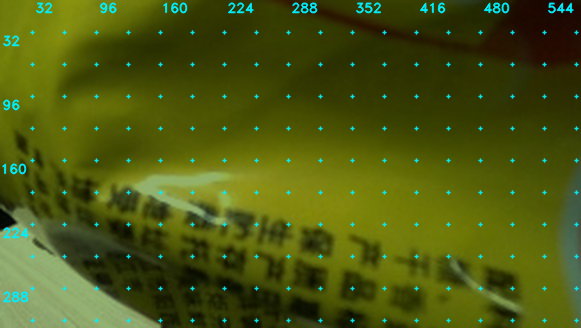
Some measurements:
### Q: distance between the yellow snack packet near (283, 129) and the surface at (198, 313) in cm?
Around 2.5 cm, point to point.

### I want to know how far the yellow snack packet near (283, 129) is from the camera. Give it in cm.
Roughly 5.6 cm from the viewpoint.

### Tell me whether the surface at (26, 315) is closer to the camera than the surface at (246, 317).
no

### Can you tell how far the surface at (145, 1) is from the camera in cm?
5.0 cm or so.

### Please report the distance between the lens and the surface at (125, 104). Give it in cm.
The surface at (125, 104) sits about 5.3 cm away.

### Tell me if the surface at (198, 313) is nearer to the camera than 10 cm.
yes

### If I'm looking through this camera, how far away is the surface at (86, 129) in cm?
It's about 5.4 cm away.

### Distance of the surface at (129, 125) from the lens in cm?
About 5.4 cm.

